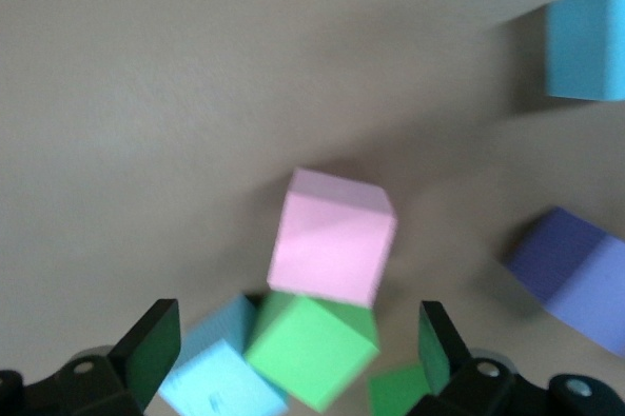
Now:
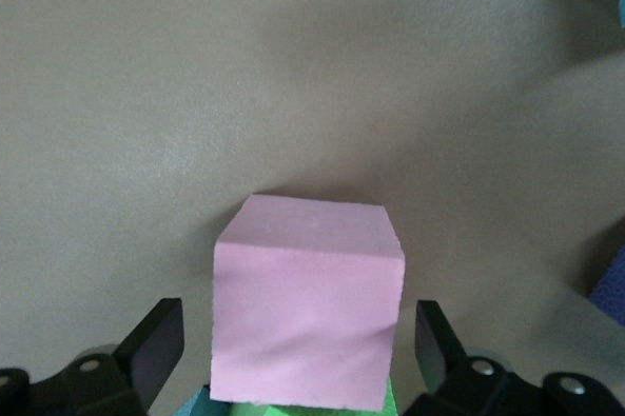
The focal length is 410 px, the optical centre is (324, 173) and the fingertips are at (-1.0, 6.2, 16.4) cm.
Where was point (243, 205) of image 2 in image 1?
[295, 173]
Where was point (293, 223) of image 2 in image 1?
[330, 189]
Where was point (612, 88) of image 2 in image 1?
[537, 133]
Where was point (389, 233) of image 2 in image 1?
[386, 203]
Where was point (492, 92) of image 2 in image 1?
[460, 122]
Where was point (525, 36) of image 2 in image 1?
[487, 91]
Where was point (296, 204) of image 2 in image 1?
[327, 178]
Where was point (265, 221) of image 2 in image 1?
[313, 185]
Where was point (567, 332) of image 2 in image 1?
[488, 287]
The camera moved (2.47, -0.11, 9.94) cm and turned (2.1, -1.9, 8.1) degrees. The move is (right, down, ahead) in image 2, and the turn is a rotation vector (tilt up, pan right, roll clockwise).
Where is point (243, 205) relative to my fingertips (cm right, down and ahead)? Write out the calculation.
In image 1: (295, 173)
Lens distortion: small
With the camera's turn undone = (295, 173) rotated by (-2.1, 1.9, -8.1) degrees = (310, 191)
Shift in x = 310 - 243 = 67 px
Pixels from centre = 310 - 324 = -14 px
Depth = (focal length × move right - pixels from centre × move ahead) / shift = (410 × 2.47 - (-14) × 9.94) / 67 = (1012.7 - (-139.16)) / 67 = 1151.86 / 67 = 17.2 cm
Right of the camera = (x - centre x) × depth / focal length = (243 - 324) × 17.2 / 410 = -3.4 cm
Down from the camera = (y - centre y) × depth / focal length = (205 - 173) × 17.2 / 410 = 1.3 cm
Offset = (right, down, depth) - fingertips = (-3.4, 1.3, 17.2) - (-1.0, 6.2, 16.4) = (-2.4, -4.9, 0.8) cm
Between the fingers? no
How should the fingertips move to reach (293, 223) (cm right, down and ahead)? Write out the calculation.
In image 1: (330, 189)
Lens distortion: small
With the camera's turn undone = (330, 189) rotated by (-2.1, 1.9, -8.1) degrees = (347, 202)
Shift in x = 347 - 293 = 54 px
Pixels from centre = 347 - 324 = 23 px
Depth = (focal length × move right - pixels from centre × move ahead) / shift = (410 × 2.47 - 23 × 9.94) / 54 = (1012.7 - 228.62) / 54 = 784.08 / 54 = 14.5 cm
Right of the camera = (x - centre x) × depth / focal length = (293 - 324) × 14.5 / 410 = -1.1 cm
Down from the camera = (y - centre y) × depth / focal length = (223 - 173) × 14.5 / 410 = 1.8 cm
Offset = (right, down, depth) - fingertips = (-1.1, 1.8, 14.5) - (-1.0, 6.2, 16.4) = (-0.1, -4.4, -1.9) cm
Between the fingers? no
